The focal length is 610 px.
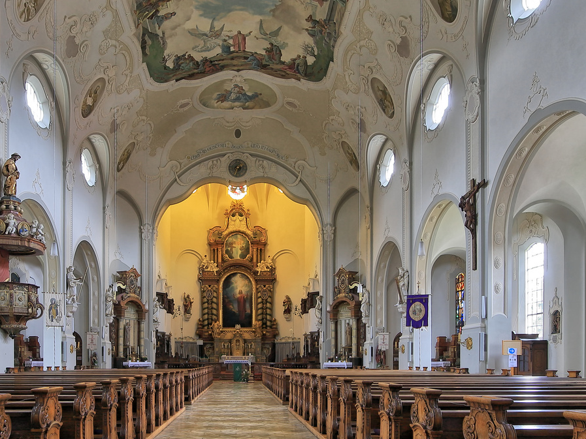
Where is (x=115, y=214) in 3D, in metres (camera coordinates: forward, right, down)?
(21.70, -6.48, -0.17)

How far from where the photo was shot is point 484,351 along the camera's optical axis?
11238mm

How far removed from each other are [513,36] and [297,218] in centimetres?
2041

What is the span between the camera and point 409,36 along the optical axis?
14.1 m

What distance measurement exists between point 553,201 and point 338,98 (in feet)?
25.3

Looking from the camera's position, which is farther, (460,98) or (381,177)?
(381,177)

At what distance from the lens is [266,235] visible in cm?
3144

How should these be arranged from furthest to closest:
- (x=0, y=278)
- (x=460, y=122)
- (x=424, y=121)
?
1. (x=424, y=121)
2. (x=460, y=122)
3. (x=0, y=278)

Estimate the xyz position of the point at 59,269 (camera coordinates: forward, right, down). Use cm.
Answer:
(1521, -607, 128)

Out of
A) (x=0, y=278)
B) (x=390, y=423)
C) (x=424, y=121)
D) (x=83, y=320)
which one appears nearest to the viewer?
(x=390, y=423)

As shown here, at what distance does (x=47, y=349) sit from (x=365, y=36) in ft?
36.3

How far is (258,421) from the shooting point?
9429 millimetres

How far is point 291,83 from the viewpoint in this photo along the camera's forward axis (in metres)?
19.6

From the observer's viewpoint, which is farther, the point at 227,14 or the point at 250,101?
the point at 250,101

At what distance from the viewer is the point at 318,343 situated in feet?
80.3

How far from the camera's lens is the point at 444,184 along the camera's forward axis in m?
14.0

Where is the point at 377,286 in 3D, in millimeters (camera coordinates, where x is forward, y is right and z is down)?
(19971, 2705, 2181)

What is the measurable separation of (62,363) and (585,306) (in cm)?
1257

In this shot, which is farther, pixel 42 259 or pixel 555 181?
pixel 42 259

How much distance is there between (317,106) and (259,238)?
1194cm

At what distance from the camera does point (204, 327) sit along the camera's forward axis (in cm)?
2963

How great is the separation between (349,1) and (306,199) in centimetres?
952

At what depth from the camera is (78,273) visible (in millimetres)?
18366
